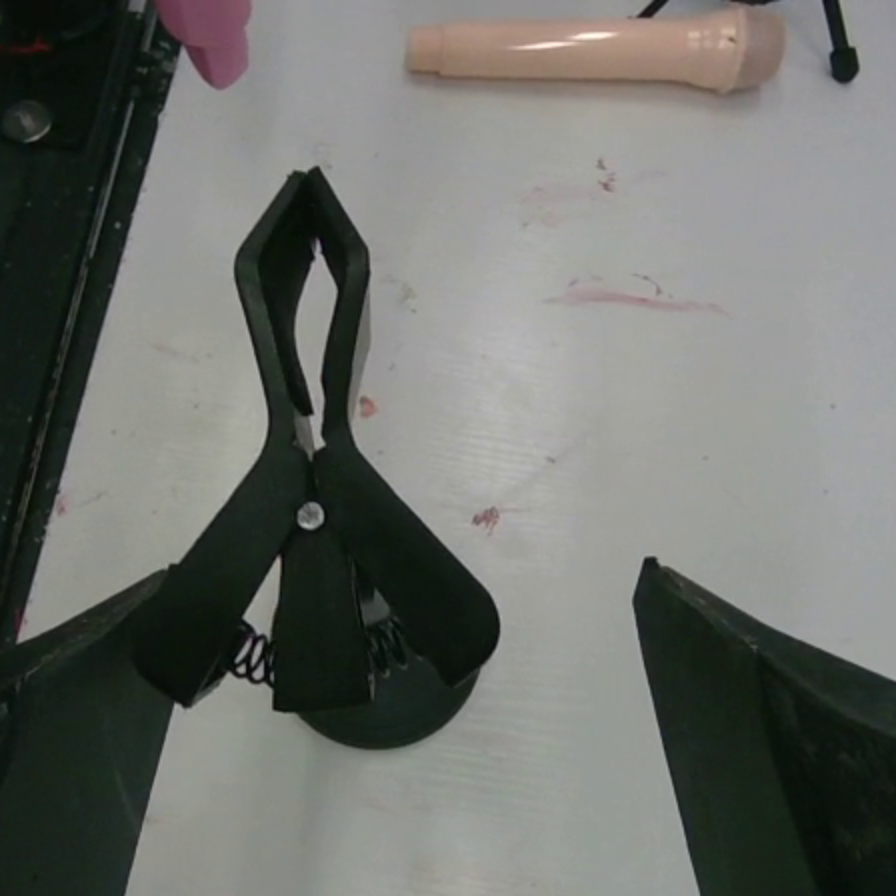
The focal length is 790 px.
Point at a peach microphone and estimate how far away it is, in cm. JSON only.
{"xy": [599, 45], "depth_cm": 48.4}
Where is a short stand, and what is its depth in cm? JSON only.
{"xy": [309, 521], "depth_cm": 11.3}
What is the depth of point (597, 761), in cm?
40.1
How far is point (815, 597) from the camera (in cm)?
42.9
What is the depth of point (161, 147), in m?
0.48
